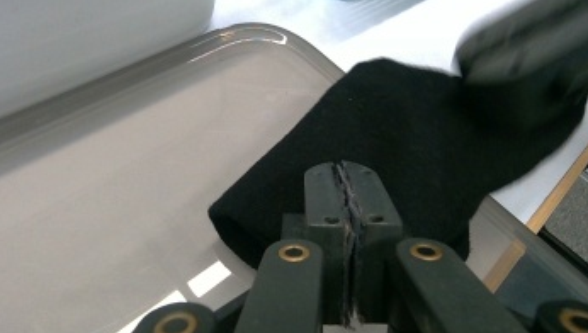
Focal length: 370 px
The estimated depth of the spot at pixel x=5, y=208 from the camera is 5.2 in.
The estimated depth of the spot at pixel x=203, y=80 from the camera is 7.0 in.
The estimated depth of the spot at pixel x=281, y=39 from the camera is 7.9 in.
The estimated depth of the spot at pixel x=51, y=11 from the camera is 5.1 in.
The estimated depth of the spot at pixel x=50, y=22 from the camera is 5.2 in.
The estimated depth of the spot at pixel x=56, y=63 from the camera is 5.7 in.
